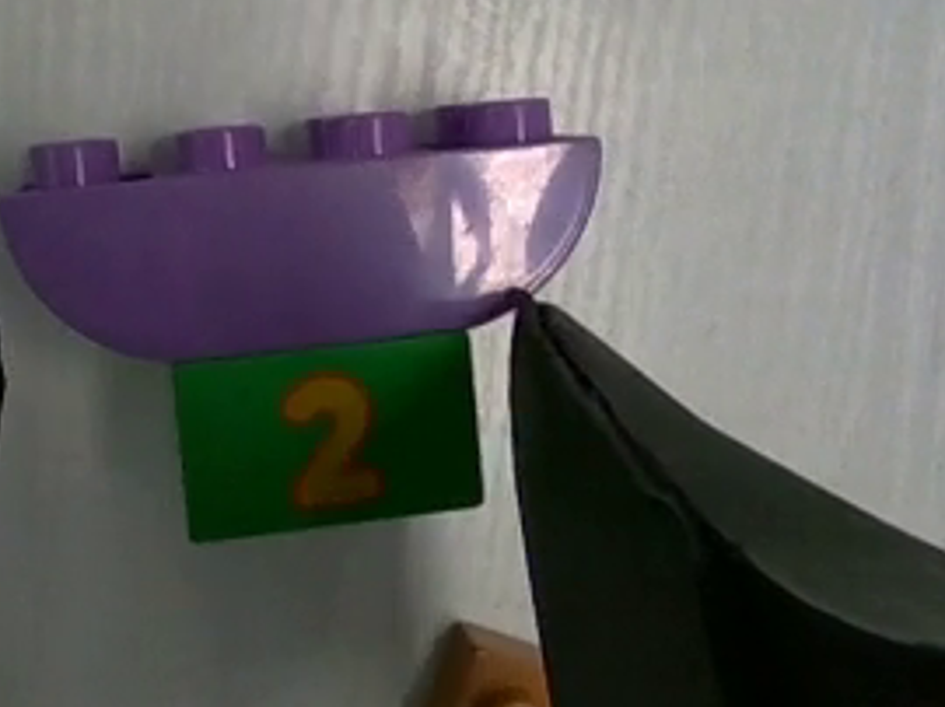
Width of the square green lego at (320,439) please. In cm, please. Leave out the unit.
1.9
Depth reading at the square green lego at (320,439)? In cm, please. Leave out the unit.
14.8
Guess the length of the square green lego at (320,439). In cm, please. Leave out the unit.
3.2
